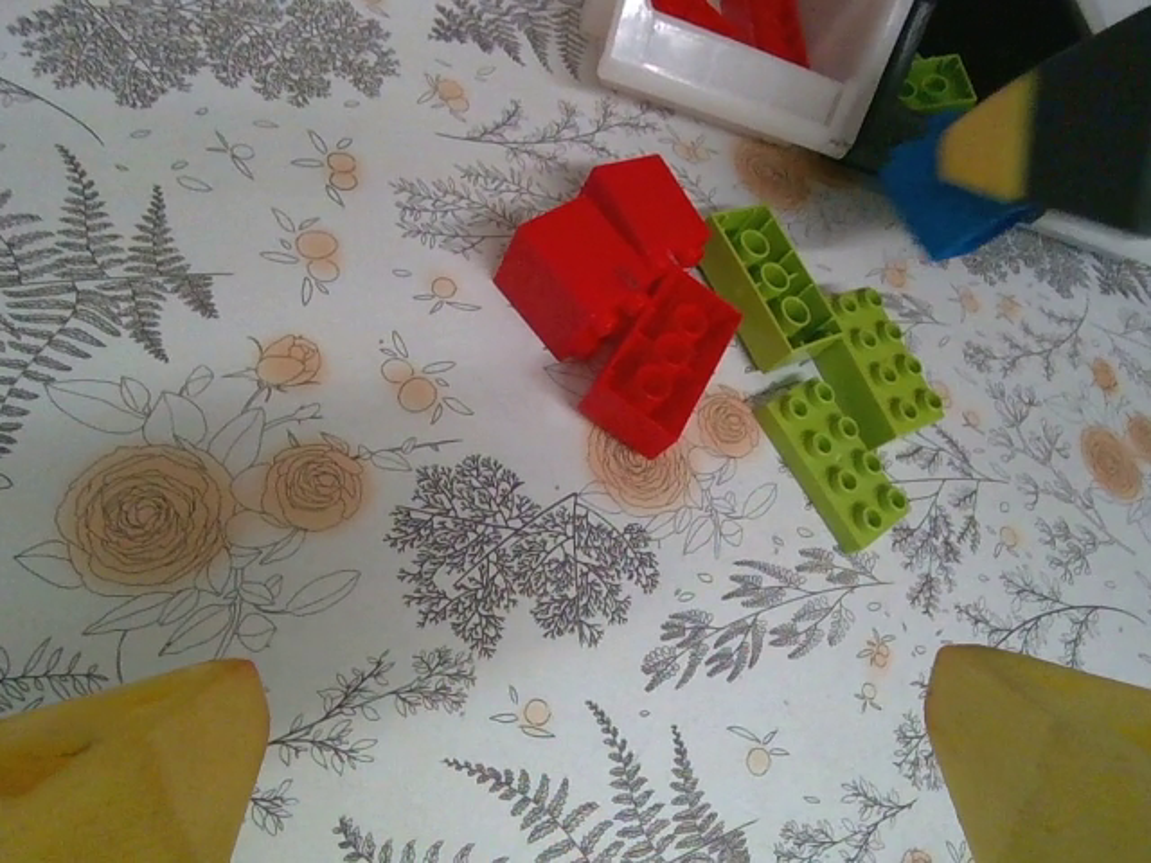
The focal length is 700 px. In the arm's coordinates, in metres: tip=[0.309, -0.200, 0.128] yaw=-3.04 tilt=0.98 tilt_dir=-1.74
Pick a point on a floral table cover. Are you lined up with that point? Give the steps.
Floral table cover: at (360, 450)
Going straight down, the gripper lands at: (438, 740)
Gap right in the image ≈ -0.031 m
Gap up in the image ≈ 0.080 m
Image right, in the arm's axes = (cos(yaw), sin(yaw)) = (cos(-3.04), sin(-3.04)) = (-0.995, -0.101)
Image up, in the arm's axes = (-sin(yaw), cos(yaw)) = (0.101, -0.995)
Move = gap right · image right + gap up · image up = -0.031 · (-0.995, -0.101) + 0.080 · (0.101, -0.995) = (0.039, -0.076) m
Target = tip + move = (0.309, -0.200) + (0.039, -0.076) = (0.348, -0.276) m
Length of the move = √(0.039² + (-0.076)²) = 0.085 m
Lined up (within 0.02 m)? 0.085 ≥ 0.02, so no
